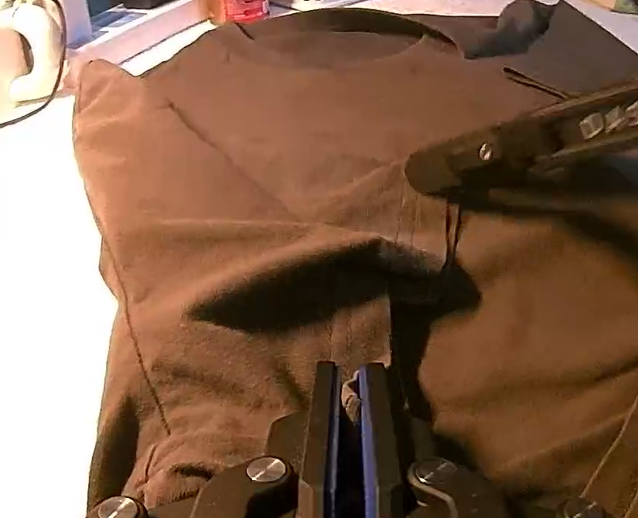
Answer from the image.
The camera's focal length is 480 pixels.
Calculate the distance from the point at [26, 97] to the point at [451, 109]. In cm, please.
roughly 28.1 centimeters
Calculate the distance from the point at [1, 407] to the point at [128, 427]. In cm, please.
roughly 5.9 centimeters
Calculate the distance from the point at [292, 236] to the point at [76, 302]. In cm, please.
roughly 8.7 centimeters
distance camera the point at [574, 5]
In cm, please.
roughly 43.6 centimeters
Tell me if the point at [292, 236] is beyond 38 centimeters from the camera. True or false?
false
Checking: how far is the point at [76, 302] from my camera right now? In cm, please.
roughly 16.4 centimeters
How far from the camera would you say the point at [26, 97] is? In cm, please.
roughly 27.2 centimeters
